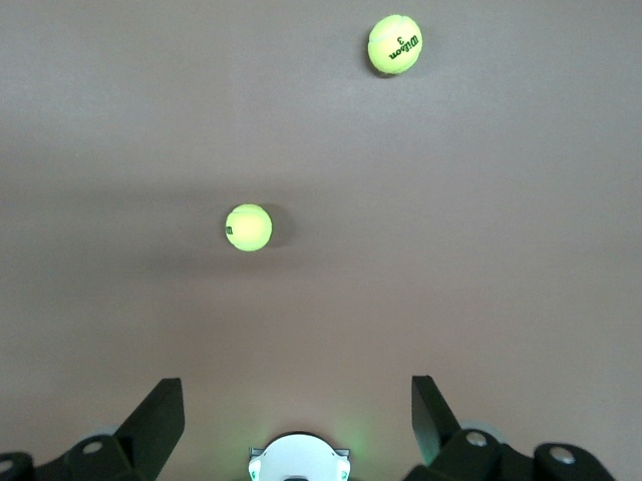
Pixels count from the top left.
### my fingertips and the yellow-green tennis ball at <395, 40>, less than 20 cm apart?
no

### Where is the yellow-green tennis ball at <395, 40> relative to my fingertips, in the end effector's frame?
right 10.3 cm; up 26.9 cm; forward 34.1 cm

